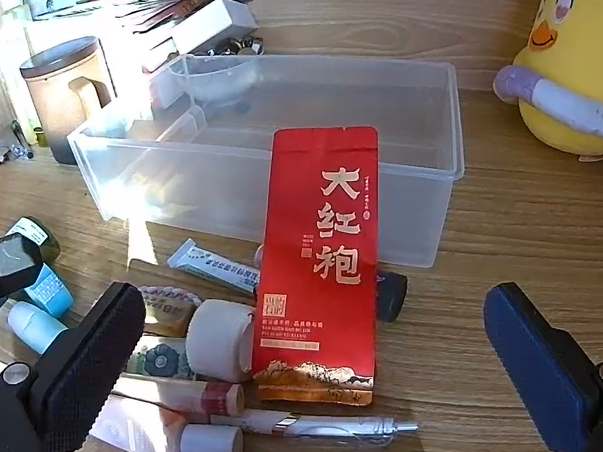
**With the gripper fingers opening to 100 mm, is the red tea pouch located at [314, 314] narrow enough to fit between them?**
Yes

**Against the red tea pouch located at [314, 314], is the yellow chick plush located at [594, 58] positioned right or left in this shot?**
Right

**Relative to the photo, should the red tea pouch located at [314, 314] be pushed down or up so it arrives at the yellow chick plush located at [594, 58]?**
Up

